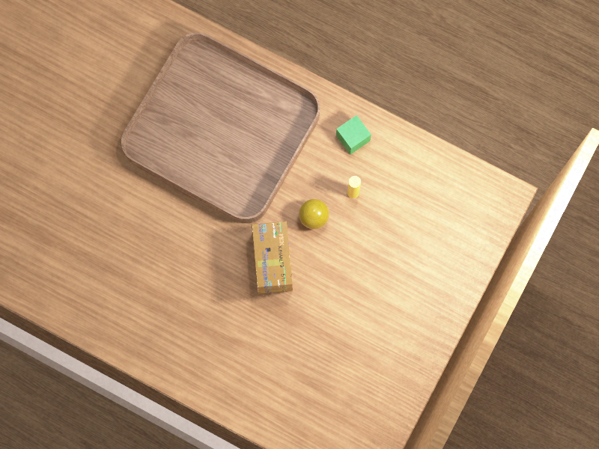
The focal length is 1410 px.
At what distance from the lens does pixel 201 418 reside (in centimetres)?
328.3

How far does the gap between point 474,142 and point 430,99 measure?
15.1 centimetres

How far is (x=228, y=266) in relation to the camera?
2649 millimetres

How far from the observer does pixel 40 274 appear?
8.682 ft

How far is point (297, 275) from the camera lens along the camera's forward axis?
264.5cm

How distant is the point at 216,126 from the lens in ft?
8.863

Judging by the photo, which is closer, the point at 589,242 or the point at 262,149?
the point at 262,149

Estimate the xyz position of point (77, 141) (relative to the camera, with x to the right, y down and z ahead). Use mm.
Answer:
(-424, -159, 2699)

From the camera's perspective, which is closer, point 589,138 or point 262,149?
point 589,138

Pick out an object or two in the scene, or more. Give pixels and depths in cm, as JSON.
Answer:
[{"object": "cylinder", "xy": [353, 186], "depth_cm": 258.9}, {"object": "ball", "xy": [314, 214], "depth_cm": 261.1}]

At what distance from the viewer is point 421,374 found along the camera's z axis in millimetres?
2606

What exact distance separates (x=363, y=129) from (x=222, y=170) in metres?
0.278

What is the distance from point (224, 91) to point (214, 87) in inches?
0.80

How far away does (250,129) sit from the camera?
2700 mm

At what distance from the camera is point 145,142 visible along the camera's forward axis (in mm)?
2695

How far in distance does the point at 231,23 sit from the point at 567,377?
1.179m

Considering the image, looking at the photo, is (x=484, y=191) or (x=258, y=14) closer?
(x=484, y=191)

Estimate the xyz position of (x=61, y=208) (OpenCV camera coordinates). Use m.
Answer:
(-0.451, -0.030, 2.672)
